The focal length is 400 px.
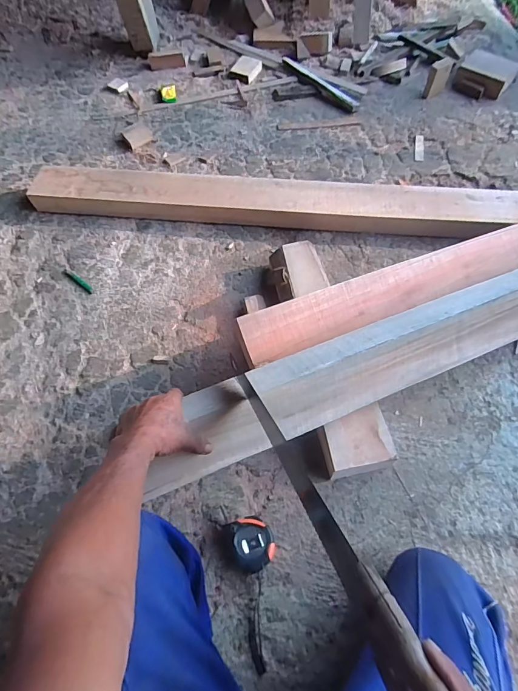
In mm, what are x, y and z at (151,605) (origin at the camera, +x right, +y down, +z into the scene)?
(-110, 267, 408)

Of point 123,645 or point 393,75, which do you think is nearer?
point 123,645

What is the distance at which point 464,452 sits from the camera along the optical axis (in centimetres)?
76.3

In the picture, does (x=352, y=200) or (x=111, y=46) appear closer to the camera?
(x=352, y=200)

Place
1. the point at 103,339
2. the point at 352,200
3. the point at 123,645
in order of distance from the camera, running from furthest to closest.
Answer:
the point at 352,200 > the point at 103,339 > the point at 123,645

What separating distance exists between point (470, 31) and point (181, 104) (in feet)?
3.63

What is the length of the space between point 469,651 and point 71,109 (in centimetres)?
169.9

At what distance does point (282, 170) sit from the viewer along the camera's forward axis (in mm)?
1181

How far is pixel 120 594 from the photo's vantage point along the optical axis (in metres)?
0.31

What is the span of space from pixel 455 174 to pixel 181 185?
0.79 meters

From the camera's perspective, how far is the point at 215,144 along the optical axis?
124.0 cm

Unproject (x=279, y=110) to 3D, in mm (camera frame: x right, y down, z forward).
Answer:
(69, -776, 1311)

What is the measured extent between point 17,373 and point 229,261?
1.799ft

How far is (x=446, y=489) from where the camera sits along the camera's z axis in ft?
2.40

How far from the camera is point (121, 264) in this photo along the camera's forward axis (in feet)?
3.30

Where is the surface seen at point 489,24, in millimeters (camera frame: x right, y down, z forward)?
(878, -1222, 1514)

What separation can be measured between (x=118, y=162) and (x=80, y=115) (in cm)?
29.5

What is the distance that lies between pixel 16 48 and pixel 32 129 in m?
0.48

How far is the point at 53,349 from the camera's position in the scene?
2.932ft

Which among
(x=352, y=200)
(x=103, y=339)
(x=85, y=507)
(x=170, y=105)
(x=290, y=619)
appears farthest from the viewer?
(x=170, y=105)

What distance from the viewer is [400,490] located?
731 millimetres

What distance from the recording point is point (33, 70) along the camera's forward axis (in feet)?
4.73
